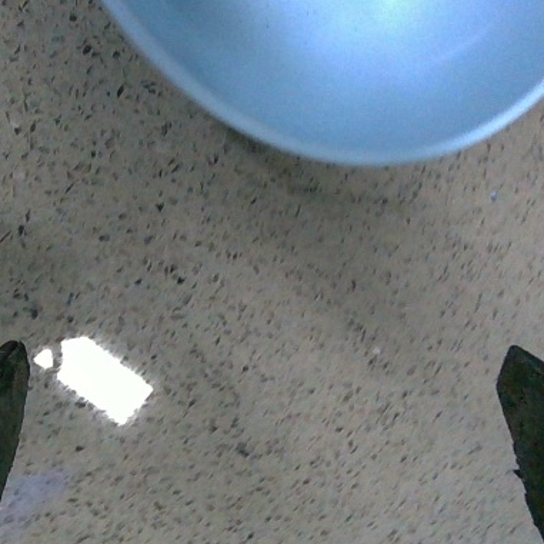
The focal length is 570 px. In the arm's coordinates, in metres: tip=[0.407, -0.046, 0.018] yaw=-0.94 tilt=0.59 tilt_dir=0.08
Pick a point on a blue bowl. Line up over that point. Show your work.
Blue bowl: at (357, 37)
Spot straight below the gripper: (158, 316)
Gap right in the image: about 0.054 m
Gap up in the image: about 0.083 m
Image right, in the arm's axes = (cos(yaw), sin(yaw)) = (cos(-0.94), sin(-0.94)) = (0.590, -0.808)
Image up, in the arm's axes = (-sin(yaw), cos(yaw)) = (0.808, 0.590)
Move = gap right * image right + gap up * image up = 0.054 * (0.590, -0.808) + 0.083 * (0.808, 0.590) = (0.099, 0.005) m
Goal = tip + move = (0.407, -0.046) + (0.099, 0.005) = (0.506, -0.041) m
Length of the move = sqrt(0.099^2 + 0.005^2) = 0.099 m
Lined up before moving (within 0.02 m)? 0.099 >= 0.02, so no
